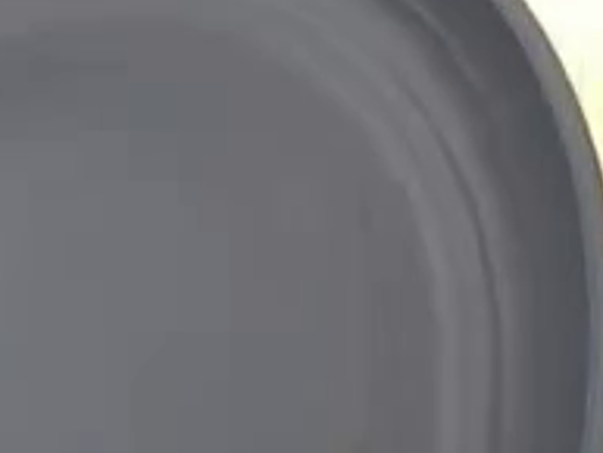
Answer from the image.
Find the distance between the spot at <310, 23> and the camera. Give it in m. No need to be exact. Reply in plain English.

The spot at <310, 23> is at a depth of 0.16 m.

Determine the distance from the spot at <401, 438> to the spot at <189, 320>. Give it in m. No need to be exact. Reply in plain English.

Measured point to point, the spot at <401, 438> and the spot at <189, 320> are 0.04 m apart.

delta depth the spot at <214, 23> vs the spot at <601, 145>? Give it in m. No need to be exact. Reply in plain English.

From the camera, the spot at <214, 23> is more distant than the spot at <601, 145> by 0.02 m.

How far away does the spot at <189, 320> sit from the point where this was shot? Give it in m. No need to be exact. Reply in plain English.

The spot at <189, 320> has a depth from the camera of 0.15 m.

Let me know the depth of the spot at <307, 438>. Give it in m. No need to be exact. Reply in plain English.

The camera sees the spot at <307, 438> at a depth of 0.13 m.

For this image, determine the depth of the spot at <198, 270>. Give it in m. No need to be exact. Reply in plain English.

The z-distance from the camera to the spot at <198, 270> is 0.15 m.

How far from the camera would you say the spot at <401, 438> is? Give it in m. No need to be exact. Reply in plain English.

In this image, the depth of the spot at <401, 438> is roughly 0.13 m.

